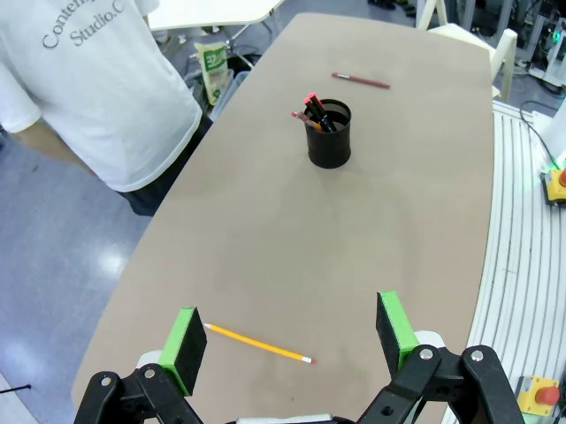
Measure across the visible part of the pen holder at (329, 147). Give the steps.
Actual size ≈ 7.1 cm
Edge pixels: (307, 133), (348, 133)
Apparent size = 348 - 307 = 41 px
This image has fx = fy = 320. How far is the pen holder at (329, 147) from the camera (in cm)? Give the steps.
Depth = focal length * actual size / apparent size = 320 * 7.1 / 41 = 55.4 cm
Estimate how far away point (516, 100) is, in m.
1.728
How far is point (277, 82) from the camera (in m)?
0.731
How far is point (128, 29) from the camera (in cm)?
53.3
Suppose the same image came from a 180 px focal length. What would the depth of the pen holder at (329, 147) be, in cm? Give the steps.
Depth = focal length * actual size / apparent size = 180 * 7.1 / 41 = 31.2 cm
